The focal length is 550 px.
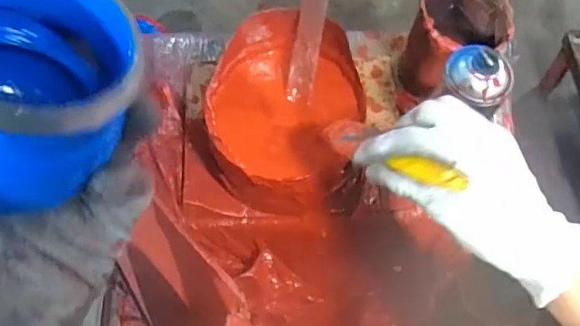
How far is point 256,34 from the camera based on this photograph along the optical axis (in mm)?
555

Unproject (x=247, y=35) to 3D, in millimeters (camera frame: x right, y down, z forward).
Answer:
(-42, -126, 547)

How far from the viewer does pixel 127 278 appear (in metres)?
0.761

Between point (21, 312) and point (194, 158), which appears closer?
point (21, 312)

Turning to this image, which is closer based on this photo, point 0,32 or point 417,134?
point 0,32

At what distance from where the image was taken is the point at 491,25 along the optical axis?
0.614 meters

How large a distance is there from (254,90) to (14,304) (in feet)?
1.188

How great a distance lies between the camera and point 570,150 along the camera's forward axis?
35.03 inches

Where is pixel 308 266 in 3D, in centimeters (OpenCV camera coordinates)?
(2.4, 12.7, 68.7)

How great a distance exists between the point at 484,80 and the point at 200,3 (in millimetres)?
661

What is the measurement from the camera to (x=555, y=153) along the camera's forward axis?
0.897 metres

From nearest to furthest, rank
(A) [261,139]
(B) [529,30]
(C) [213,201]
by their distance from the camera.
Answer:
(A) [261,139] < (C) [213,201] < (B) [529,30]

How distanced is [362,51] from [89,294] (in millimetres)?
517

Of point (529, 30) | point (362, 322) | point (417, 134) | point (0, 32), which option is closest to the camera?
point (0, 32)

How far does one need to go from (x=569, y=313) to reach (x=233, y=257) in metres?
0.392

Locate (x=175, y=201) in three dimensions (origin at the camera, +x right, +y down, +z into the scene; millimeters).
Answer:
(-122, 41, 596)

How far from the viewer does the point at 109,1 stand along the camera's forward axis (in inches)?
8.56

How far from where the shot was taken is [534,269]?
1.115ft

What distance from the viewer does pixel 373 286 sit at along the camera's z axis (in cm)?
66.2

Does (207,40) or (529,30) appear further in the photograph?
(529,30)

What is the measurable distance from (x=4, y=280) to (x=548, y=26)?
3.361ft

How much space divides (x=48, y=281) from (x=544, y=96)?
0.913m

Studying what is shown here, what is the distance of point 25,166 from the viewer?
19.7 cm
